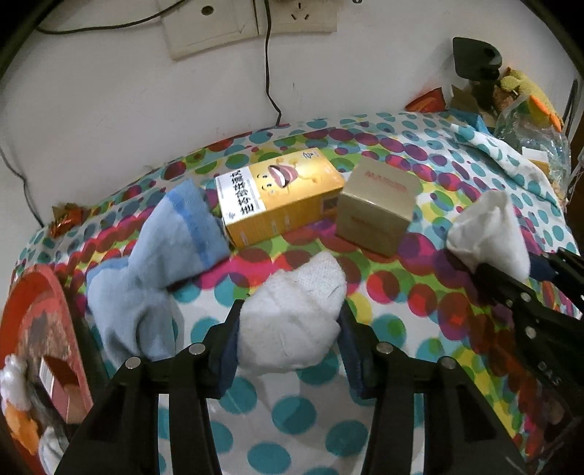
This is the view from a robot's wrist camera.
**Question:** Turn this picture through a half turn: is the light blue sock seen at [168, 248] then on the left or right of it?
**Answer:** right

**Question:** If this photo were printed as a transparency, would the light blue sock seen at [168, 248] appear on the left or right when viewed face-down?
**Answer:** right

